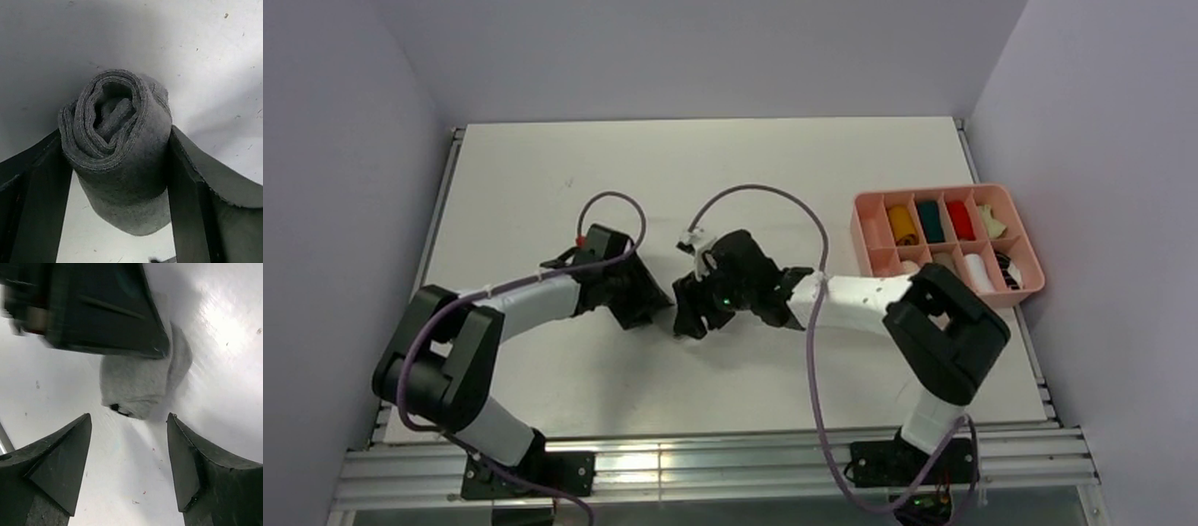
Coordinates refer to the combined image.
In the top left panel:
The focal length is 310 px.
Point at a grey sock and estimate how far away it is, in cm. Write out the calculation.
Location: (120, 177)
Endpoints: (63, 152), (166, 152)
Size in the image = 166 − 63 = 103 px
Physical size ≈ 4.1 cm
Distance = focal length × physical size / size in the image = 310 × 4.1 / 103 = 12.3 cm
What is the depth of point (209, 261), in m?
0.07
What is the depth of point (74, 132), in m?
0.12
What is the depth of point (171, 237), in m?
0.33
